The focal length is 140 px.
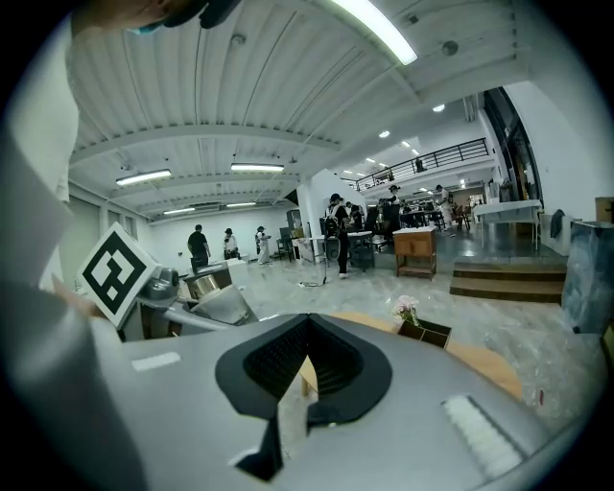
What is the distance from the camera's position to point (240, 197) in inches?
183.85

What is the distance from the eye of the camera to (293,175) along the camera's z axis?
4.169m

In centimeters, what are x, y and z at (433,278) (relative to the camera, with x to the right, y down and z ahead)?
(180.2, 51.1, 168.9)

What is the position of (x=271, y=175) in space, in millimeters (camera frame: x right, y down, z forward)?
(-1047, -1920, 3828)

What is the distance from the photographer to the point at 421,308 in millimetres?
1221

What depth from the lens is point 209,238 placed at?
4.572 m

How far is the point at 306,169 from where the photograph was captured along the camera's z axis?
3.902 meters

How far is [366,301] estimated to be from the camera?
1.661 metres

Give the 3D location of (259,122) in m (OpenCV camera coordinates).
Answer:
(-0.758, -1.865, 1.777)

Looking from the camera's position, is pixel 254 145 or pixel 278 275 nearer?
pixel 254 145

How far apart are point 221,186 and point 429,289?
538.9cm

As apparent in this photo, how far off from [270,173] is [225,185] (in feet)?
4.752

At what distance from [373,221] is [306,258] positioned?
2196 millimetres

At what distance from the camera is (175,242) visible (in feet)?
13.606

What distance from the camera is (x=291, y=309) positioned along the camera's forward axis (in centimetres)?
181.2

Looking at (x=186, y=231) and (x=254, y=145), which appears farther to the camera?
(x=186, y=231)

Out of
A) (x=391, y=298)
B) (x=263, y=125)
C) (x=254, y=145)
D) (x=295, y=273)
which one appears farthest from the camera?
(x=295, y=273)

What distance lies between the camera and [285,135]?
212.0cm

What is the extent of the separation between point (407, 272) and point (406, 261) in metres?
0.196

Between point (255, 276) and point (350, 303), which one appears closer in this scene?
point (350, 303)

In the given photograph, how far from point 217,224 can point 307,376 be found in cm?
546.3

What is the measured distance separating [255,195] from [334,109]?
3895mm

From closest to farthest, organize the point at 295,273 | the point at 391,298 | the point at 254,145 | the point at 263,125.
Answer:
the point at 391,298 < the point at 263,125 < the point at 254,145 < the point at 295,273
